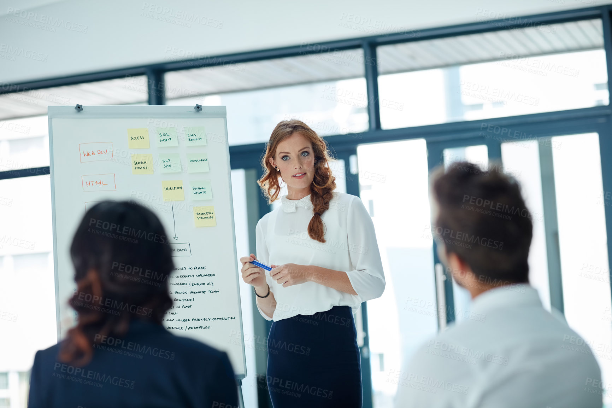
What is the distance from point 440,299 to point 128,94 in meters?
2.76

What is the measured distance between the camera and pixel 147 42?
3.66 metres

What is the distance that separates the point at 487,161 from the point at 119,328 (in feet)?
9.08

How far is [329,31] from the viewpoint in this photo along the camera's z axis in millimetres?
3375

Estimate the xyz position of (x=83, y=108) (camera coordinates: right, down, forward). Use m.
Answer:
(-1.06, -0.45, 2.37)

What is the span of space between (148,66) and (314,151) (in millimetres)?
2129

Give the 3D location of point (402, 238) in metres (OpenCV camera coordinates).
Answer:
(0.65, 0.23, 3.39)

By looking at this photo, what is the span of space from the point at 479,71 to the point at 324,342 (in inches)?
88.6

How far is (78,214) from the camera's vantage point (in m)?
2.30

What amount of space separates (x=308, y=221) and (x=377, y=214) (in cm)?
145

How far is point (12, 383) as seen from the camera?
12.7 feet

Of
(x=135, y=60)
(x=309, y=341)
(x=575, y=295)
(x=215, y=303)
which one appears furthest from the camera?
(x=135, y=60)

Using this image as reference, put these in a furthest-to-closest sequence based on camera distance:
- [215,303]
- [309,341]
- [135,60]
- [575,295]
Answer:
[135,60] > [575,295] > [215,303] > [309,341]

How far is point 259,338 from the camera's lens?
358 centimetres

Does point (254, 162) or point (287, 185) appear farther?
point (254, 162)

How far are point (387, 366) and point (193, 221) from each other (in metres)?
1.81

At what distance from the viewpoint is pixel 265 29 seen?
11.4 feet

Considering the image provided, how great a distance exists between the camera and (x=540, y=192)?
10.5ft

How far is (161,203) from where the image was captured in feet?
7.60

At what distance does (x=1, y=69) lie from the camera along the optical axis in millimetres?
3908

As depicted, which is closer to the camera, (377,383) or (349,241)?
(349,241)

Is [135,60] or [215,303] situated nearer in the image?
[215,303]

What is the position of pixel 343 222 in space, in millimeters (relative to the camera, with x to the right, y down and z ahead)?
(150, 73, 2010)
